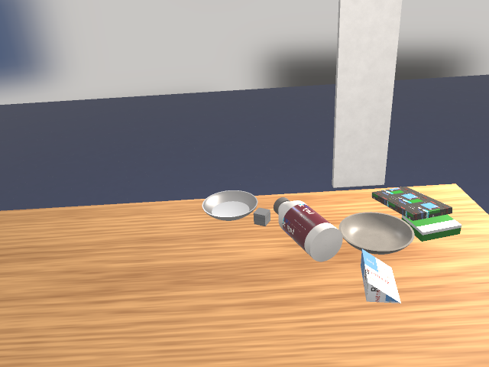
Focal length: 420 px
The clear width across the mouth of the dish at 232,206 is 9.4 centimetres.
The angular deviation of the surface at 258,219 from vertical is 1°.
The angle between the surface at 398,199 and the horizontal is 10°.
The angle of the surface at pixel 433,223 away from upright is 90°.
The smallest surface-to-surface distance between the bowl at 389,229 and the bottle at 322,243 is 0.8 centimetres.
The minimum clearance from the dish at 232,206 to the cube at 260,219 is 0.8 centimetres.
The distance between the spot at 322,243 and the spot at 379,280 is 9.2 centimetres.
